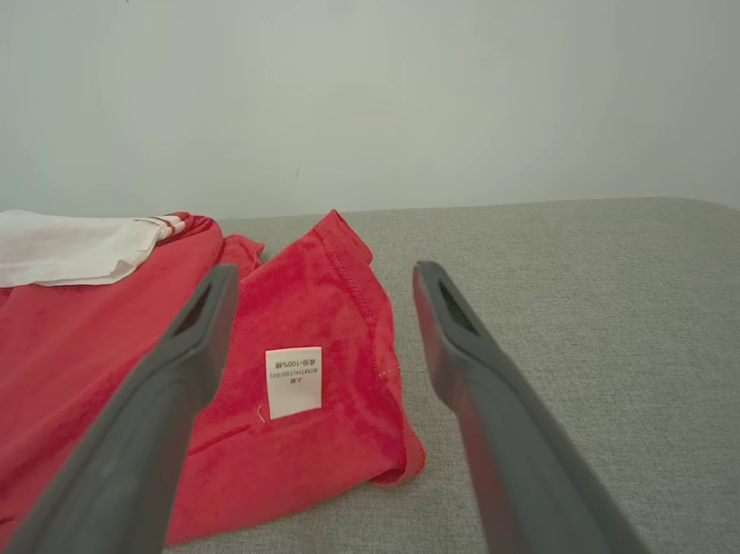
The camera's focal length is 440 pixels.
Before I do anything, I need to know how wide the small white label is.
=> approx. 2.6cm
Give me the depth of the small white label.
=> approx. 21.0cm
